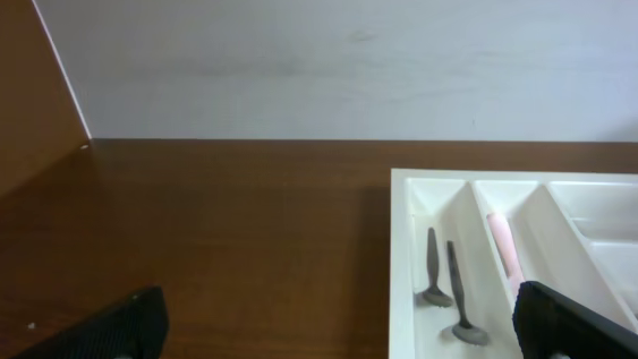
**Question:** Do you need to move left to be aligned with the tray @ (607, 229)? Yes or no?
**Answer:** no

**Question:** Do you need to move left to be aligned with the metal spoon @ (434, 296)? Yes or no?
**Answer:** no

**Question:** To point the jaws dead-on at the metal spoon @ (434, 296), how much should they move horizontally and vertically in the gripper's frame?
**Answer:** It's 0.085 m to the right and 0.181 m down.

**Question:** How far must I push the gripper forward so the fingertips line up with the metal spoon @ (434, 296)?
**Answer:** 0.185 m ahead.

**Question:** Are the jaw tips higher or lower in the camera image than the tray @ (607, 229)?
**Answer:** In the camera image, the jaw tips appear lower than the tray @ (607, 229).

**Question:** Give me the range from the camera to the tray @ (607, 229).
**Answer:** It's 0.415 m away.

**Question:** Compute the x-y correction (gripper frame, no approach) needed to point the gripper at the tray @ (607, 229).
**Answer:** The alignment correction needed for the tray @ (607, 229) in the tool frame is 0.302 m to the right and 0.168 m down.

